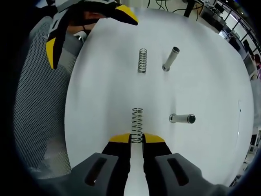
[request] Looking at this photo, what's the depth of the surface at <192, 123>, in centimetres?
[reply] Approximately 8.2 cm.
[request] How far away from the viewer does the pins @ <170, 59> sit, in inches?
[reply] Approximately 5.0 in.
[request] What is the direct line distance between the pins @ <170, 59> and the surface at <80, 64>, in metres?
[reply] Approximately 0.196 m.
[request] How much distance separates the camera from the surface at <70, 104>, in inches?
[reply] Approximately 5.8 in.
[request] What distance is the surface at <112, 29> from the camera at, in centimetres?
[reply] Approximately 19.8 cm.
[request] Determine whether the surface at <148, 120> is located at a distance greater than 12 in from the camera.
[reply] No.
